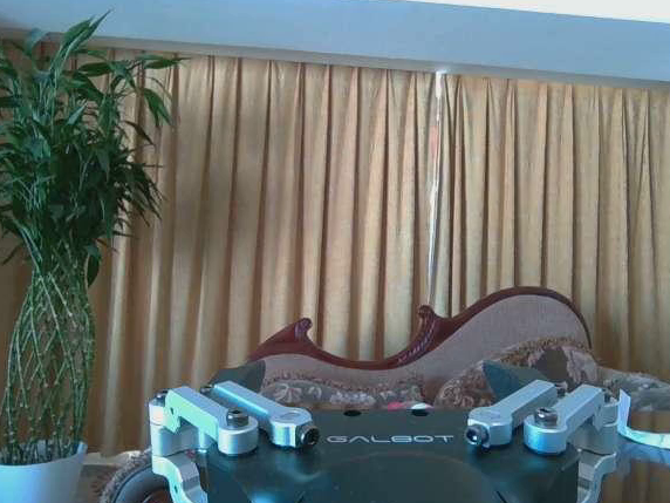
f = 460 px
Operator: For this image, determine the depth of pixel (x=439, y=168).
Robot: approximately 2.73 meters
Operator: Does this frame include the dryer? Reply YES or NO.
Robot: NO
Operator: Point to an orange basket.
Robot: I don't see an orange basket.
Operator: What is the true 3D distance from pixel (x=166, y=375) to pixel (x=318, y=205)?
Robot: approximately 1.27 meters
